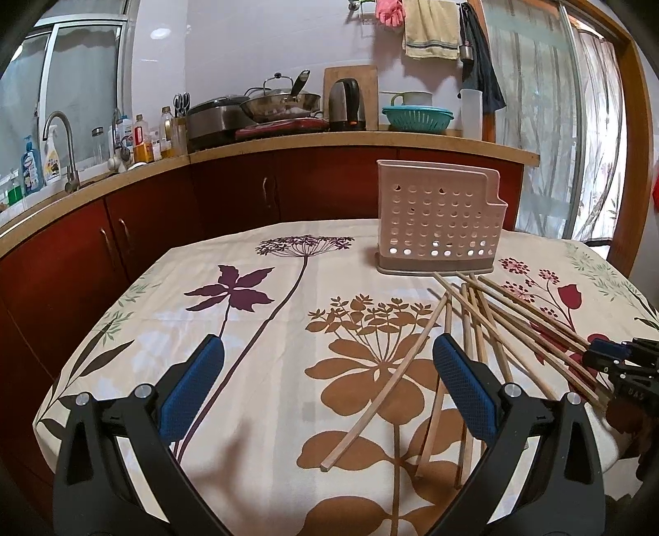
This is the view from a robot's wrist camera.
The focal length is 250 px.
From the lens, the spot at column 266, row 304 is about 0.292 meters away.
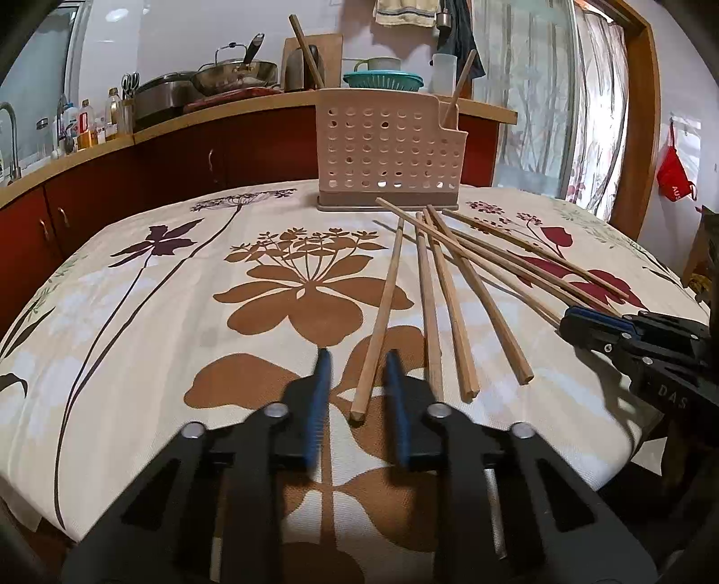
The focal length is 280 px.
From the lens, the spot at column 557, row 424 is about 0.096 meters away.
